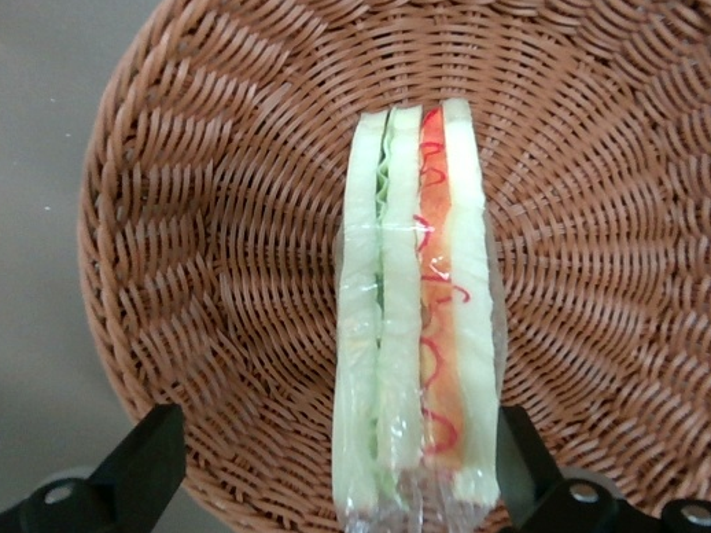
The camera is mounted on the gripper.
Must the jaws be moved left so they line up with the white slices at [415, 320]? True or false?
False
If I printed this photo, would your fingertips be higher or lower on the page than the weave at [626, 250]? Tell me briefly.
In the photo, the fingertips appear lower than the weave at [626, 250].
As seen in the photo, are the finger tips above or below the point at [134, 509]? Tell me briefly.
The finger tips appear above the point at [134, 509] in the photo.
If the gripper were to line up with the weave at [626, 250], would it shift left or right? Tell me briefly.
Should be right.
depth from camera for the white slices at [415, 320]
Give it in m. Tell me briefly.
0.159 m.
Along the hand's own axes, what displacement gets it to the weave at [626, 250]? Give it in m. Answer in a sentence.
Move 0.122 m right, 0.036 m up and 0.083 m forward.
